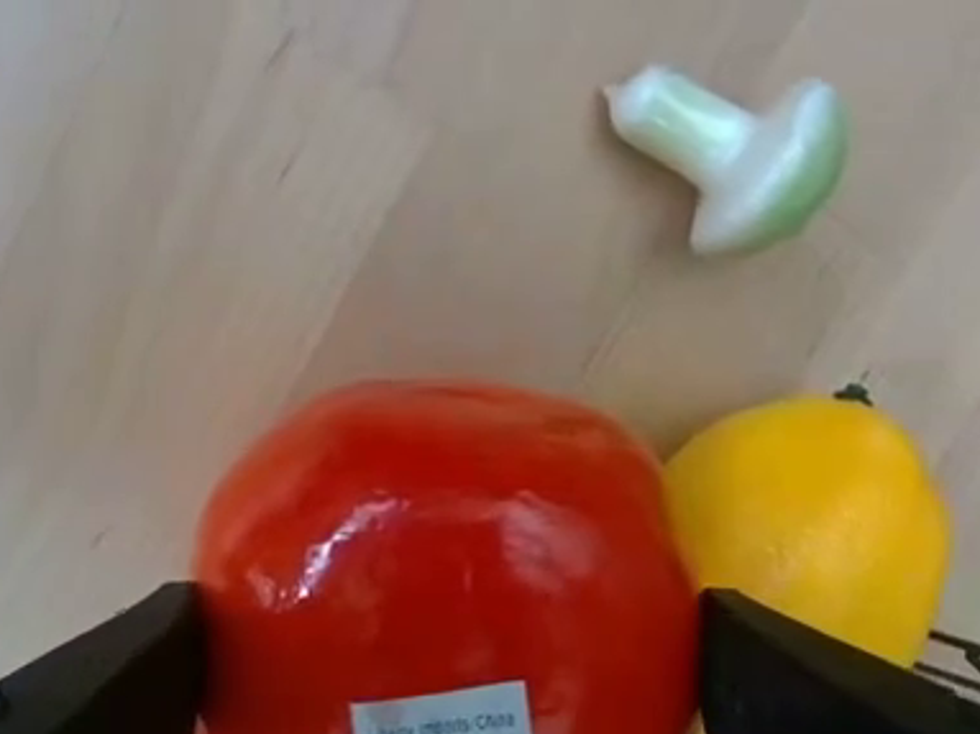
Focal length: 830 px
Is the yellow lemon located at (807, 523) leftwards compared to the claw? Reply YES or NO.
NO

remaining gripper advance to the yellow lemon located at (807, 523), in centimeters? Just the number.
2.7

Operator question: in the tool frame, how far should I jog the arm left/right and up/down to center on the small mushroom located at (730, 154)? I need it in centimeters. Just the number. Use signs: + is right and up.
(+4.6, +5.8)

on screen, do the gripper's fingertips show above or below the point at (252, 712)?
above

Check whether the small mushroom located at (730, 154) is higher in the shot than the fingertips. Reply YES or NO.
YES

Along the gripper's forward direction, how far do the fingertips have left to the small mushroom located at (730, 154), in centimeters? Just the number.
4.5

